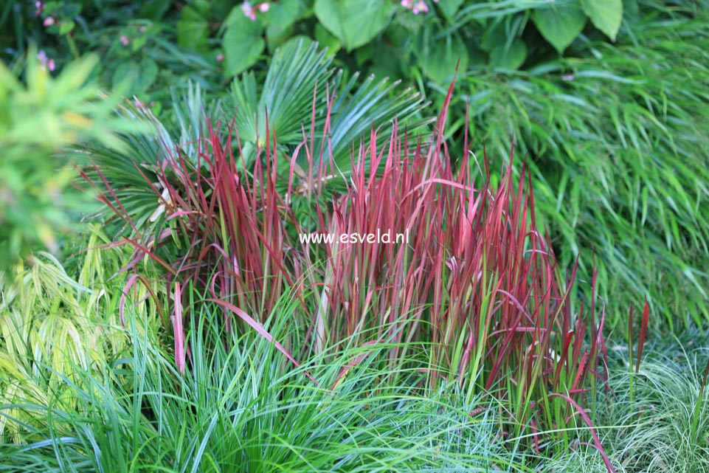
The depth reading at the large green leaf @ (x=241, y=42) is 207 cm.
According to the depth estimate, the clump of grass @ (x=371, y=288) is 138 cm from the camera.
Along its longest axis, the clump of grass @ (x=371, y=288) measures 78 cm.
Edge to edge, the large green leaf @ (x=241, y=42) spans 9 cm.
